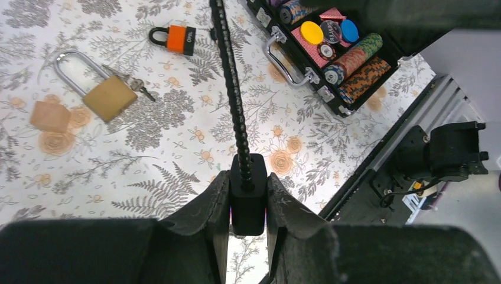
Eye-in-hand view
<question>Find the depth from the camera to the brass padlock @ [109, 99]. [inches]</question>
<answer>Its depth is about 13.9 inches.</answer>
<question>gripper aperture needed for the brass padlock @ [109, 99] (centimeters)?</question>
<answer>About 4.9 centimeters.</answer>
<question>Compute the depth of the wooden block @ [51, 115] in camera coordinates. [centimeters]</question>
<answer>Close to 31.3 centimeters.</answer>
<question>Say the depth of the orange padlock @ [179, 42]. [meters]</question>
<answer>Roughly 0.404 meters from the viewpoint.</answer>
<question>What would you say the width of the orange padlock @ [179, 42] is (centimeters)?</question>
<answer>My estimate is 4.2 centimeters.</answer>
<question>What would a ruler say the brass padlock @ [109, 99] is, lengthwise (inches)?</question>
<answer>It measures roughly 4.8 inches.</answer>
